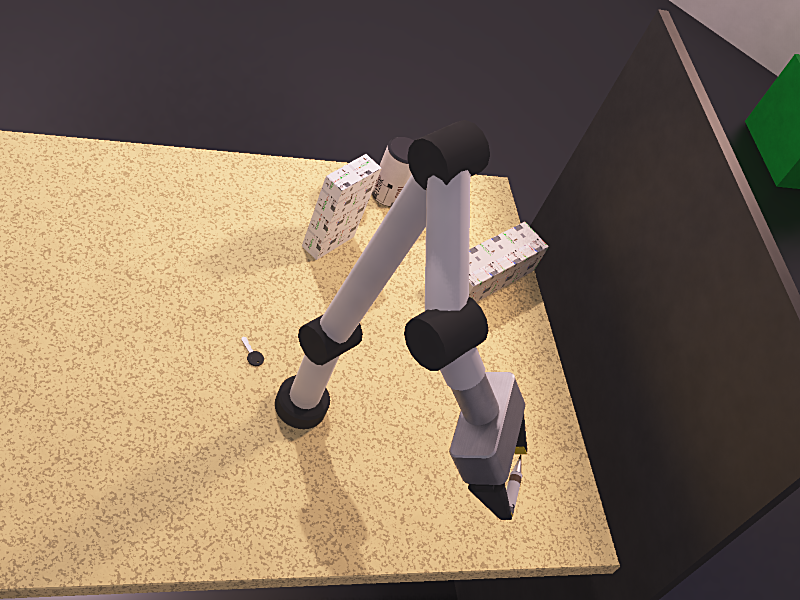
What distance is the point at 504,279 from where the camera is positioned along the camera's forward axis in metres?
1.882

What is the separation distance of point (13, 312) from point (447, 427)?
27.14 inches

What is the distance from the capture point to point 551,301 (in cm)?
214.5

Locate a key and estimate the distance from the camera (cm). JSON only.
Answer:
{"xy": [252, 354], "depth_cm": 166.6}

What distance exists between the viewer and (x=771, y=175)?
154.27 inches

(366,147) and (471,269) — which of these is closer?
(471,269)

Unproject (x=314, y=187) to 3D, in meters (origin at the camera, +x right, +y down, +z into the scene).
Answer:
(-0.155, -0.204, 1.927)

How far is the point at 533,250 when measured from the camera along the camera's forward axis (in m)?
1.890

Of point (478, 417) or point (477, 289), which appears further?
point (477, 289)

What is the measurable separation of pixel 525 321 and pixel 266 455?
557 millimetres

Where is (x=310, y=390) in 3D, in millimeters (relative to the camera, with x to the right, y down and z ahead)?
(-131, 133, 1556)

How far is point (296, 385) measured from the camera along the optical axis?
5.150ft

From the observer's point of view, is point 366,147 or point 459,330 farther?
point 366,147

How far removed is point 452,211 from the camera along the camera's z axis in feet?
3.709

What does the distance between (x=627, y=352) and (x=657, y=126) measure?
393mm

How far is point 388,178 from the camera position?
1.898 m

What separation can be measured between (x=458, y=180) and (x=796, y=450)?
2.147 feet

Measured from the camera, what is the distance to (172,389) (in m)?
1.591
